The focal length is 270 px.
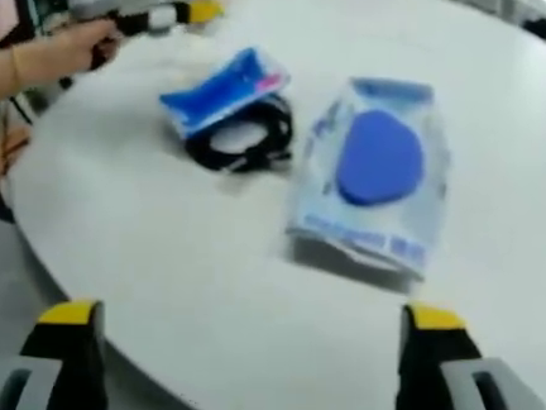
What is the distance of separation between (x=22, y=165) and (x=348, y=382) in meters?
0.56

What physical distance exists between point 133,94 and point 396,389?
1.596 ft

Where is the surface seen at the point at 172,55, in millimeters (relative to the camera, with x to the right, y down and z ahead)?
(-188, -287, 432)

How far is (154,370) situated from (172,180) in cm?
17.3

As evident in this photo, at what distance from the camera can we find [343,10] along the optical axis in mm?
481

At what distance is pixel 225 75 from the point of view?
27.4 centimetres

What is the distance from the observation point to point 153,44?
497mm

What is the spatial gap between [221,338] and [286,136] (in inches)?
7.02

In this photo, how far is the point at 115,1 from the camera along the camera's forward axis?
0.609ft

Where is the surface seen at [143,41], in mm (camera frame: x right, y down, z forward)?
(-324, -419, 537)

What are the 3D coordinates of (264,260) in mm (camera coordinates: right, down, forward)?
(-6, 40, 193)

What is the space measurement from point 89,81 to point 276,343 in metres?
0.62

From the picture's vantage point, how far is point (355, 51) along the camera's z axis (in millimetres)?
354

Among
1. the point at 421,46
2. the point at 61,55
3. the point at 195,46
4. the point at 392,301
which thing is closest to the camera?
the point at 392,301

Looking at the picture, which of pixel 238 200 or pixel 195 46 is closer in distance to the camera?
pixel 238 200

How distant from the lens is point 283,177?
0.23 metres

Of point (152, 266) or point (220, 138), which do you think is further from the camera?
point (220, 138)

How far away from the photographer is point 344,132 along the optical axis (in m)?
0.25

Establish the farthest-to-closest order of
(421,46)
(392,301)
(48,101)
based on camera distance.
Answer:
(48,101) > (421,46) > (392,301)

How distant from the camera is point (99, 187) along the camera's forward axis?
0.840 feet

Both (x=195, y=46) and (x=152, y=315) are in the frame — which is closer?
(x=152, y=315)

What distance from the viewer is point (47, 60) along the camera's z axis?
177mm

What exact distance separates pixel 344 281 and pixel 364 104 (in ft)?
0.60
